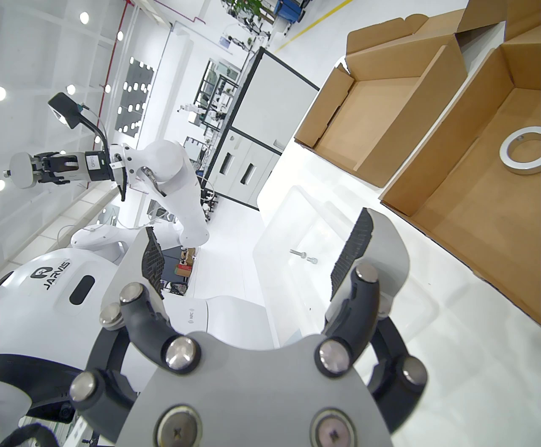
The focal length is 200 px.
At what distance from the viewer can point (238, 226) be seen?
3297 mm

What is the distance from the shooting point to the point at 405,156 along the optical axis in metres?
0.317

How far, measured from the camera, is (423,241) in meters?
0.259

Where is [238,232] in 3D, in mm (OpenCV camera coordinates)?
(-335, 246, 3219)

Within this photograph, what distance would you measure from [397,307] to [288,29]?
561.0cm

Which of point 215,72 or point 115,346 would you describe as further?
point 215,72

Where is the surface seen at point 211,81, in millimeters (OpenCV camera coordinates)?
(-1209, -3503, 5133)

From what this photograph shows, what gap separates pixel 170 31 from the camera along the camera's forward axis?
4.681 metres

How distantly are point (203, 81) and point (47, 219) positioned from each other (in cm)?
506.0

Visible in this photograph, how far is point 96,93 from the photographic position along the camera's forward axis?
4.701m

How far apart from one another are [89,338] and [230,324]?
25.8 cm

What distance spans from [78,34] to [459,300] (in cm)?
612.3

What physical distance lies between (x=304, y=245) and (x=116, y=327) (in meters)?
0.441

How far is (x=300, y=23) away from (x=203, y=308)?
511.6cm

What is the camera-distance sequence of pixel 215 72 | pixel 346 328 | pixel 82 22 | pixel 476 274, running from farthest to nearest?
1. pixel 215 72
2. pixel 82 22
3. pixel 476 274
4. pixel 346 328

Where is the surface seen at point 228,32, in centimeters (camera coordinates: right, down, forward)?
(-72.1, -445.7, 468.4)

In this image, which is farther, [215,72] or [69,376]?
[215,72]

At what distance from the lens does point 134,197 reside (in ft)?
18.000

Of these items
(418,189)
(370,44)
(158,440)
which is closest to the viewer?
(158,440)

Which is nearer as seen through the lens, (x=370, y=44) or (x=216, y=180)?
(x=370, y=44)

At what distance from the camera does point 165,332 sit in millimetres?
66

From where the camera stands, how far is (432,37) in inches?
10.39

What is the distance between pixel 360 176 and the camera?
0.325m
